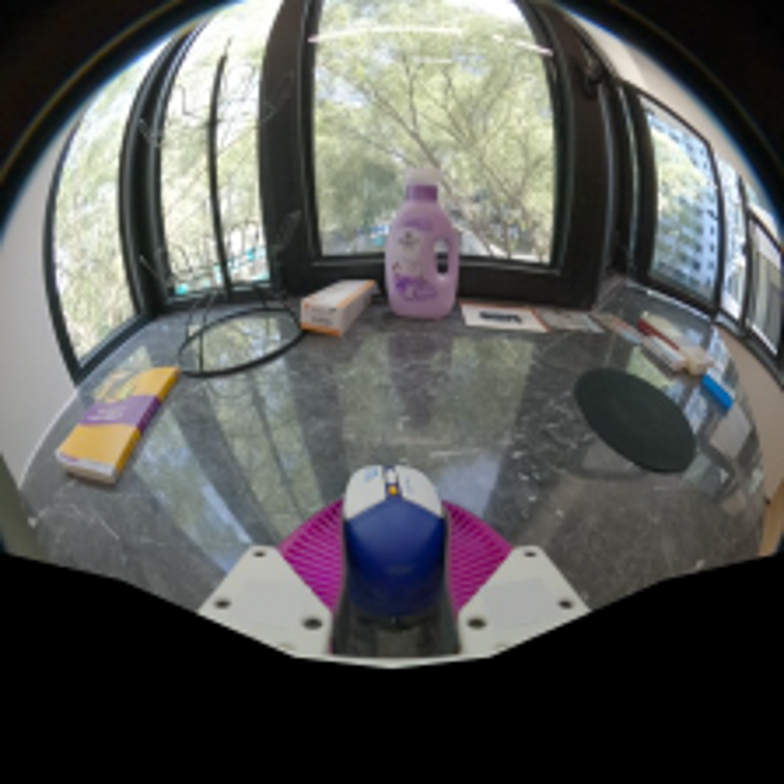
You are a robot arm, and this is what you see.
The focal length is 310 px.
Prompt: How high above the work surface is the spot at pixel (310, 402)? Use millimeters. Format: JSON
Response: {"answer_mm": 0}

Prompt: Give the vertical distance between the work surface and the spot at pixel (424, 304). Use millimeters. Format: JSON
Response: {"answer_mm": 29}

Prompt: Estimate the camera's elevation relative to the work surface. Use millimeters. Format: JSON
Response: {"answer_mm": 214}

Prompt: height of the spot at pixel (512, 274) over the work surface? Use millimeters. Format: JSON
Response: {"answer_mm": 68}

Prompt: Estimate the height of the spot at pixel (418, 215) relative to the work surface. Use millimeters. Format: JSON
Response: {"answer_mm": 186}

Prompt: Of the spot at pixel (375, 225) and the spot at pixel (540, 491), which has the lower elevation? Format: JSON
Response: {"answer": "spot at pixel (540, 491)"}

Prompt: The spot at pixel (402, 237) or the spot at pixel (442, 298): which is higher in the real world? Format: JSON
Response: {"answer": "spot at pixel (402, 237)"}

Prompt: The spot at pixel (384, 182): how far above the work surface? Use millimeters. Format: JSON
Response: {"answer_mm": 256}

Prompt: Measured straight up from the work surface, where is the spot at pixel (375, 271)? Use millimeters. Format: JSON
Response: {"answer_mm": 66}

